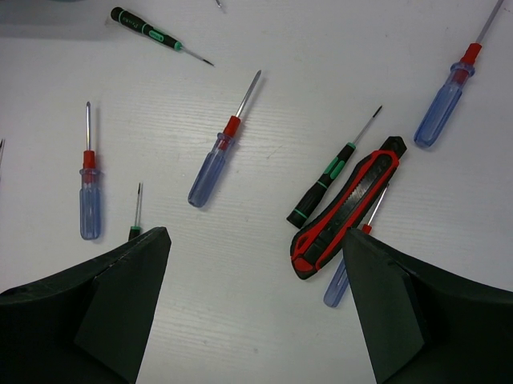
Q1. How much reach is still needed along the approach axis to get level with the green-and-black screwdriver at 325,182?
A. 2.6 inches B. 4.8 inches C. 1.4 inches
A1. B

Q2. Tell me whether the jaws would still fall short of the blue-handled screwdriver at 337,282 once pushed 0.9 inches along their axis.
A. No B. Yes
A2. B

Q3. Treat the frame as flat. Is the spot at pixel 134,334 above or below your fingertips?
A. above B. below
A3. B

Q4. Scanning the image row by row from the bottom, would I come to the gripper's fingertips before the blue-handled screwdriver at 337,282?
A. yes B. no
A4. B

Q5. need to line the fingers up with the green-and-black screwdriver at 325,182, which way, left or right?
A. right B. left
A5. A

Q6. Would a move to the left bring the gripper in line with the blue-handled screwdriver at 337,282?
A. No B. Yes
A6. A

